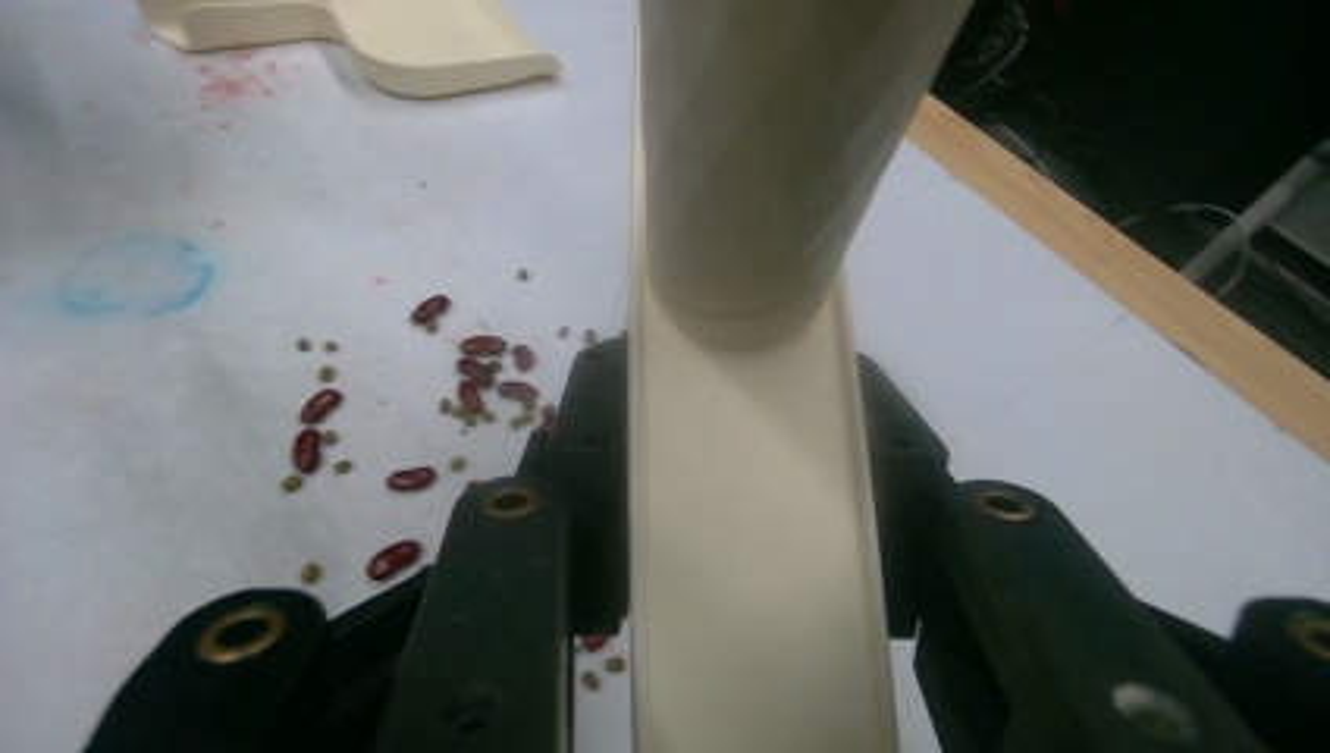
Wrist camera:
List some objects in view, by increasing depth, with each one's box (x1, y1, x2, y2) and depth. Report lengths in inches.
- red kidney bean: [367, 540, 420, 580], 8.1 in
- red kidney bean: [386, 467, 436, 493], 8.7 in
- red kidney bean: [292, 430, 323, 474], 8.8 in
- red kidney bean: [301, 389, 342, 424], 9.2 in
- red kidney bean: [458, 380, 486, 414], 9.6 in
- red kidney bean: [455, 358, 496, 389], 9.9 in
- red kidney bean: [411, 295, 452, 326], 10.4 in

